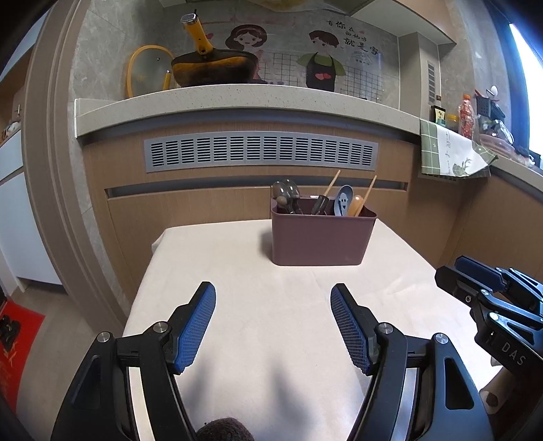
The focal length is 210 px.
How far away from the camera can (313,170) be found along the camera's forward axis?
1.641 ft

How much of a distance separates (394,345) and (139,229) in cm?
58.3

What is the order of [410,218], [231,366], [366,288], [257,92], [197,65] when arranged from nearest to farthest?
[231,366] → [366,288] → [257,92] → [197,65] → [410,218]

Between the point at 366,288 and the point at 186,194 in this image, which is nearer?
the point at 366,288

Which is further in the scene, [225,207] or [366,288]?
[225,207]

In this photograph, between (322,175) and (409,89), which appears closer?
(322,175)

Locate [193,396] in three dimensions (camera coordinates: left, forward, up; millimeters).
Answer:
(85, 154, -189)

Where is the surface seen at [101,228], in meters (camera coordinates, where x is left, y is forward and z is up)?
(0.485, 0.454, -0.015)

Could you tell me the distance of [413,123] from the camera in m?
0.452

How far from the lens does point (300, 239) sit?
349 millimetres

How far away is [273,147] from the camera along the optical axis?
0.460m

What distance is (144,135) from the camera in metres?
0.392

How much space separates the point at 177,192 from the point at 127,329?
0.334 metres

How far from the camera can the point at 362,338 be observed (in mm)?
69

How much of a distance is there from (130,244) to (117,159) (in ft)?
0.789

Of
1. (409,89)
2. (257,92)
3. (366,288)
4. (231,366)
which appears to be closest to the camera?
(231,366)

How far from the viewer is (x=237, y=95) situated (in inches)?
14.80

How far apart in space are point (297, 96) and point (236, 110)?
136 millimetres

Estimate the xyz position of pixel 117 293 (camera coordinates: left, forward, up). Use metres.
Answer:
(0.493, 0.507, -0.228)

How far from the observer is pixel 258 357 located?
0.212m

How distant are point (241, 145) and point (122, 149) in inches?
11.60

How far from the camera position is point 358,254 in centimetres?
36.6

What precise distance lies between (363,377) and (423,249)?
74.9 cm
